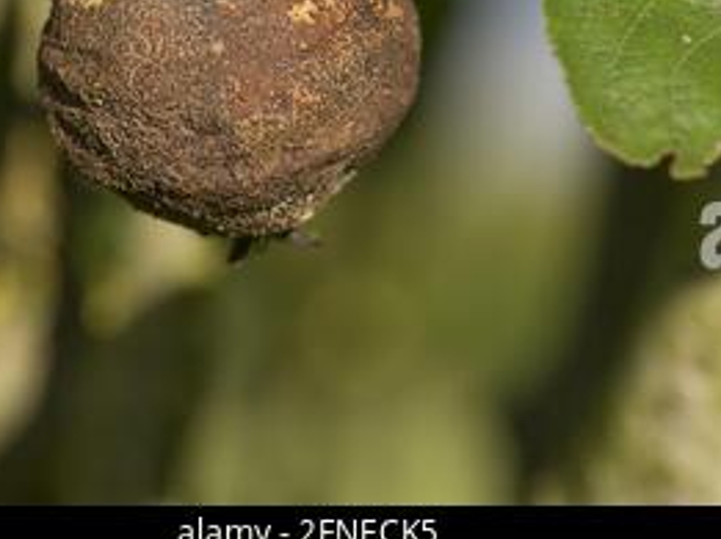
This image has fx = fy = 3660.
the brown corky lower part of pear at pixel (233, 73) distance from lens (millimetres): 495
